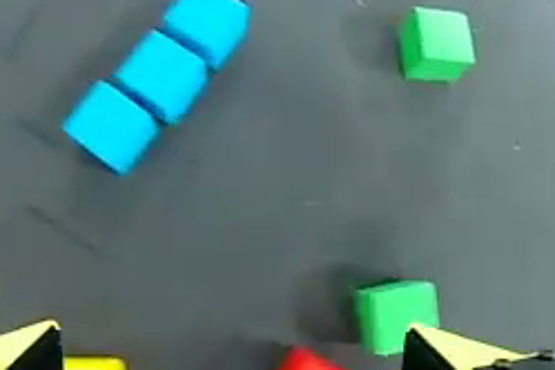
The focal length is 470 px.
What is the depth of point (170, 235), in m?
0.232
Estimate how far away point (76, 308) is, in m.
0.224
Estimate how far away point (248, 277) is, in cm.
22.8
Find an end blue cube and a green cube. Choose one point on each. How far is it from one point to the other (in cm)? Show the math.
End blue cube: at (108, 125), depth ≈ 21.4 cm
Green cube: at (440, 50), depth ≈ 22.2 cm
Difference in the image plane ≈ 17.1 cm
Depth difference = 22.2 - 21.4 = 0.8 cm
Total distance = √(difference in the image plane² + depth difference²) = √(17.1² + 0.8²) = 17.1 cm
